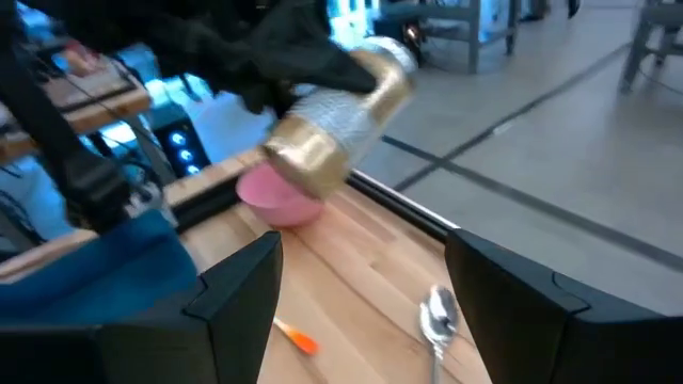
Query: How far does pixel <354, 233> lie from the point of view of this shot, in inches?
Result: 20.8 in.
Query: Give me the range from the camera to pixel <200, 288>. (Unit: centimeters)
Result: 6.9 cm.
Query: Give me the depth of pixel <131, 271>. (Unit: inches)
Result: 21.2 in.
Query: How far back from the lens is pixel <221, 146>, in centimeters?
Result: 277.3 cm.
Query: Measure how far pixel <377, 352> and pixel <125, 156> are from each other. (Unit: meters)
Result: 2.752 m.
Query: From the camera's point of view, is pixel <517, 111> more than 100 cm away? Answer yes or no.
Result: Yes.
